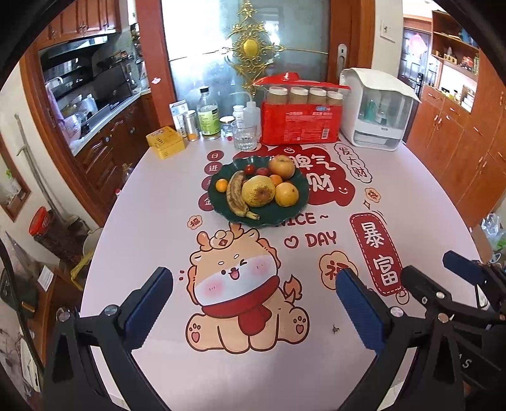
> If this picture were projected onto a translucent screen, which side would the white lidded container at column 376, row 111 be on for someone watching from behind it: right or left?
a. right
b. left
b
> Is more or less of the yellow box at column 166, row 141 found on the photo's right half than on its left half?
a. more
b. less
b
